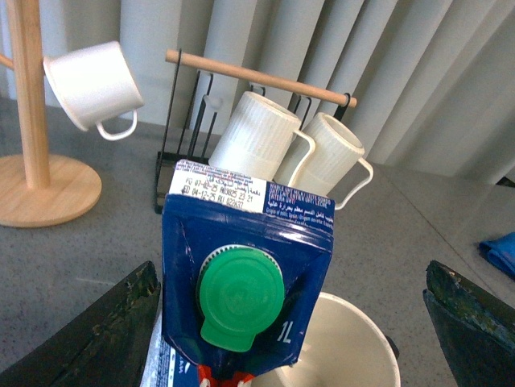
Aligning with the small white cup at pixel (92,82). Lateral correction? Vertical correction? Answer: 15.7cm left, then 1.6cm up
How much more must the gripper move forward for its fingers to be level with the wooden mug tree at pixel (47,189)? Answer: 23.1cm
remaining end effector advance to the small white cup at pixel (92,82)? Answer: 22.3cm
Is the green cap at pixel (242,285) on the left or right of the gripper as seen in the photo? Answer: Left
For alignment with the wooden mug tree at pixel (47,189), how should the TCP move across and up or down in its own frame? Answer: 24.0cm left, then 9.7cm down
